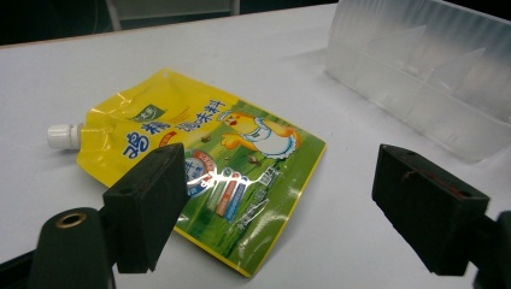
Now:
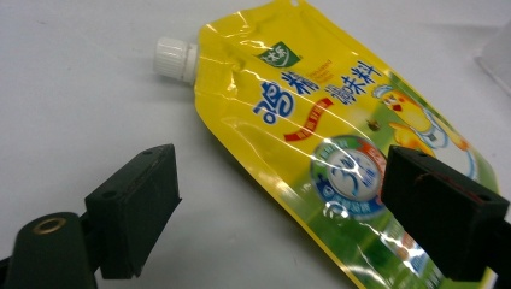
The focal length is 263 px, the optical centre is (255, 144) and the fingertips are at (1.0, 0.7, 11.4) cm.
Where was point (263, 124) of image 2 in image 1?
[128, 160]
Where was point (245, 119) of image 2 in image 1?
[116, 161]
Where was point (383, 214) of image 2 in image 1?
[206, 191]
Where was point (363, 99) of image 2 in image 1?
[208, 124]
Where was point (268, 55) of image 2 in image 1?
[140, 116]
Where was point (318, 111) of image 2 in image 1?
[165, 141]
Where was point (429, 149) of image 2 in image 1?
[251, 143]
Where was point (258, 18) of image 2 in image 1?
[134, 93]
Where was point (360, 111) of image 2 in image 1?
[200, 133]
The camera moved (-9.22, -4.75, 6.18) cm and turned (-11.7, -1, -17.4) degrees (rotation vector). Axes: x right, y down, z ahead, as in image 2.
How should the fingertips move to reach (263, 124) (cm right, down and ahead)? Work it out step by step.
Match in image 1: (128, 160)
Lens distortion: small
Without the rotation = (128, 160) rotated by (11.7, 1, 17.4) degrees = (140, 68)
Parallax in x = 140 − 263 = -123 px
Pixels from centre = 140 − 255 = -115 px
Depth = (focal length × move right − pixels from centre × move ahead) / parallax = (263 × (-9.22) − (-115) × 6.18) / (-123) = (-2424.86 − (-710.7)) / (-123) = -1714.16 / (-123) = 13.9 cm
Right of the camera = (x − centre x) × depth / focal length = (263 − 255) × 13.9 / 263 = 0.4 cm
Down from the camera = (y − centre y) × depth / focal length = (124 − 144) × 13.9 / 263 = -1.1 cm
Offset = (right, down, depth) − fingertips = (0.4, -1.1, 13.9) − (1.0, 0.7, 11.4) = (-0.6, -1.8, 2.5) cm
Would closing now pinch that exact spot? no
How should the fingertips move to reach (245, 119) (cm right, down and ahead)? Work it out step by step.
Match in image 1: (116, 161)
Lens distortion: small
Without the rotation = (116, 161) rotated by (11.7, 1, 17.4) degrees = (128, 65)
Parallax in x = 128 − 245 = -117 px
Pixels from centre = 128 − 255 = -127 px
Depth = (focal length × move right − pixels from centre × move ahead) / parallax = (263 × (-9.22) − (-127) × 6.18) / (-117) = (-2424.86 − (-784.86)) / (-117) = -1640 / (-117) = 14.0 cm
Right of the camera = (x − centre x) × depth / focal length = (245 − 255) × 14.0 / 263 = -0.5 cm
Down from the camera = (y − centre y) × depth / focal length = (119 − 144) × 14.0 / 263 = -1.3 cm
Offset = (right, down, depth) − fingertips = (-0.5, -1.3, 14.0) − (1.0, 0.7, 11.4) = (-1.5, -2.0, 2.6) cm
Would closing now pinch that exact spot? no
